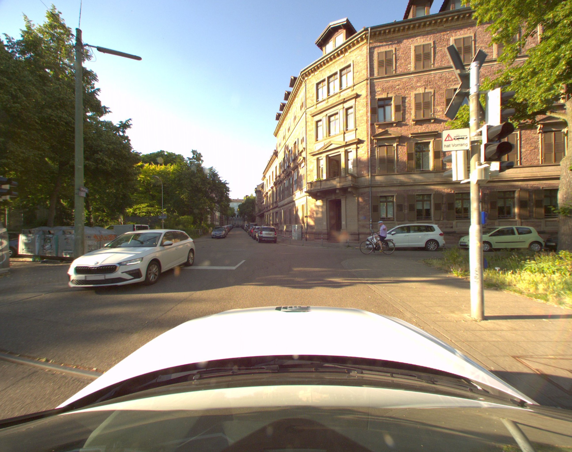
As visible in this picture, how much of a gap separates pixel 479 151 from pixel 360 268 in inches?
178

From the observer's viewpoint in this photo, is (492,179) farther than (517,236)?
Yes

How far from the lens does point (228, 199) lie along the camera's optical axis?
38.1 meters

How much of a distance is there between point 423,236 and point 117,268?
1431 cm

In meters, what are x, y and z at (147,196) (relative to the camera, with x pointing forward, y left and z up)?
(45.13, 29.96, 5.96)

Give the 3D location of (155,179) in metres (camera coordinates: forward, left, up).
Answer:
(45.22, 28.53, 9.49)

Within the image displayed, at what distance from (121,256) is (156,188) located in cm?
5529

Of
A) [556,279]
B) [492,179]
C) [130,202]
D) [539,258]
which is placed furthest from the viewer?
[130,202]

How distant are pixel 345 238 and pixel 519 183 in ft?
41.2

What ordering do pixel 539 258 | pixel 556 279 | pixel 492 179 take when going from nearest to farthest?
pixel 556 279
pixel 539 258
pixel 492 179

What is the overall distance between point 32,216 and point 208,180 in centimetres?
2822

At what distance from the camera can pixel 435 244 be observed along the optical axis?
12591 millimetres

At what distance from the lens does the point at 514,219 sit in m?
15.2

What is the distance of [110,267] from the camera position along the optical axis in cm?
513

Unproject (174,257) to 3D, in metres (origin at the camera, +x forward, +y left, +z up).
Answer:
(6.86, 3.71, -1.05)

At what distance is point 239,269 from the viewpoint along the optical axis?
22.5 feet

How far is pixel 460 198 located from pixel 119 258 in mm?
20853

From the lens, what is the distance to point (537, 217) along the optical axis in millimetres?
14931

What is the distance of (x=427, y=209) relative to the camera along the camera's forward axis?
855 inches

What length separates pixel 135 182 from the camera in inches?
686

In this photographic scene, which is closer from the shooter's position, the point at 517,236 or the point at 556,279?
the point at 556,279

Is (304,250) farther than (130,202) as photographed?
No

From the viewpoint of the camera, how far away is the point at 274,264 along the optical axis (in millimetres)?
7574
